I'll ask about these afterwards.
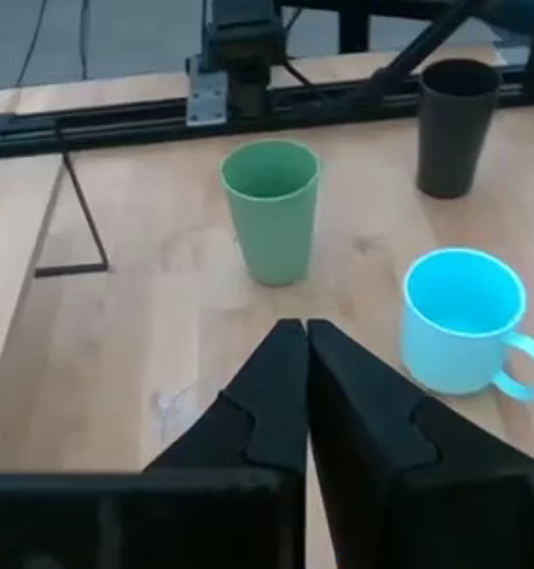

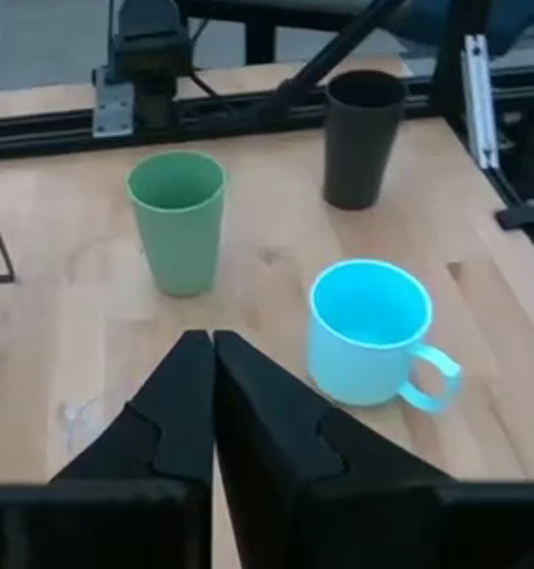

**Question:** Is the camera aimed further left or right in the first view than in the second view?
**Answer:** left

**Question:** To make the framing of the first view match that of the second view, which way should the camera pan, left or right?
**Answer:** right

